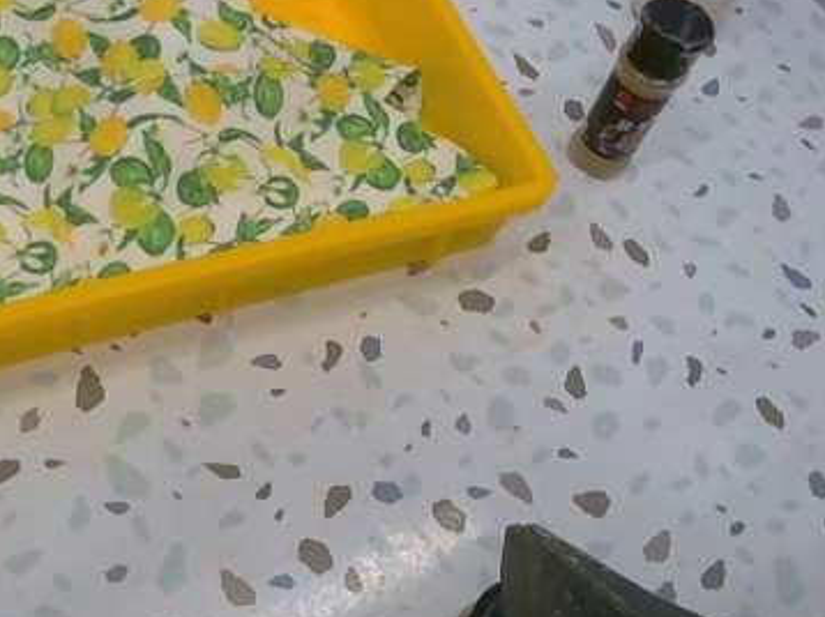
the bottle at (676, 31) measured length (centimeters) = 11.0
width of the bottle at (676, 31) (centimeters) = 3.3
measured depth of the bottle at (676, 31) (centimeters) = 46.8
